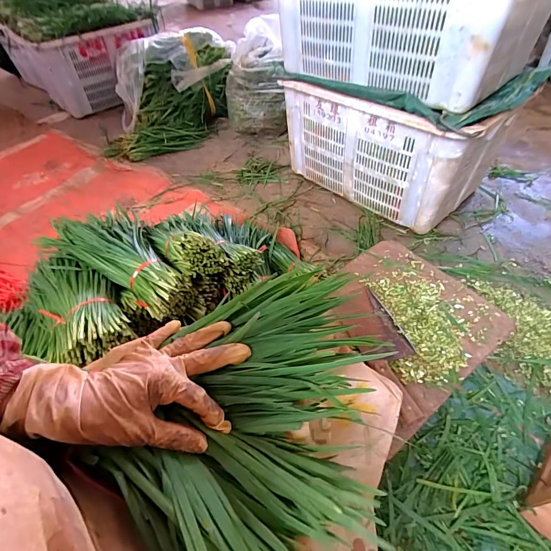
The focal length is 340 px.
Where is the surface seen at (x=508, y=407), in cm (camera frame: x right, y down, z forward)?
(49.9, 28.2, 72.2)

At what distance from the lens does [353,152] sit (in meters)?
1.071

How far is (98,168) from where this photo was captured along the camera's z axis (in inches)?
57.39

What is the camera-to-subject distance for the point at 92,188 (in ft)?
4.531

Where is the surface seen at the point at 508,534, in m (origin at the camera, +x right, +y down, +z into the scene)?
(0.397, 0.442, 0.575)

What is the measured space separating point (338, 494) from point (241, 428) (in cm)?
10.4

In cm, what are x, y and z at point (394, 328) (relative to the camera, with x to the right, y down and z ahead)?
(23.8, 10.6, 67.8)

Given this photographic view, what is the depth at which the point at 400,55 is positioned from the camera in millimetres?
866

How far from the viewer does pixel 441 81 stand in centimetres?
80.7

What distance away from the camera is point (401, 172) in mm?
997

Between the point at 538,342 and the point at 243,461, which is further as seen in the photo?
the point at 538,342

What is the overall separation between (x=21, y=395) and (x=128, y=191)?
1225mm

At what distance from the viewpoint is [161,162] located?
1.507 meters

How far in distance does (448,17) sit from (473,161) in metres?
0.395

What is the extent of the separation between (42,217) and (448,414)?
1446 mm

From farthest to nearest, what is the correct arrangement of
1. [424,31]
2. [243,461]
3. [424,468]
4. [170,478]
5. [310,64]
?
[310,64], [424,31], [424,468], [243,461], [170,478]

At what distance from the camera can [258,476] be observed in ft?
0.979

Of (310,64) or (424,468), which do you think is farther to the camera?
(310,64)

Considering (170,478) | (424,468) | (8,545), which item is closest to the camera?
(8,545)

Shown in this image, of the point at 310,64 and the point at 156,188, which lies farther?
the point at 156,188

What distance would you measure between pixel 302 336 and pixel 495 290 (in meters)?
0.824

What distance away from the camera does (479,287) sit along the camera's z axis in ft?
3.097

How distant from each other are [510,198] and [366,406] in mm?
1155
